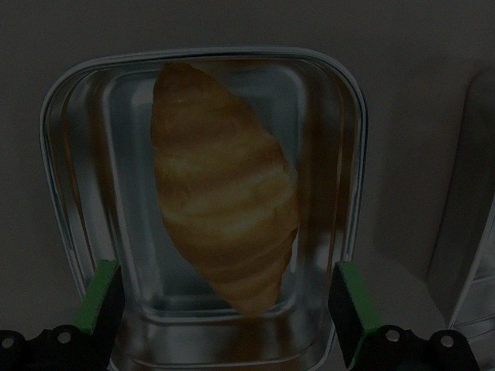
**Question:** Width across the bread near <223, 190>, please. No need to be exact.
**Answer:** 61 millimetres

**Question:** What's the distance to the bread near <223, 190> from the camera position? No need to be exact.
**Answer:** 154 millimetres

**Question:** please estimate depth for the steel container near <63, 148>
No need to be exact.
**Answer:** 147 millimetres

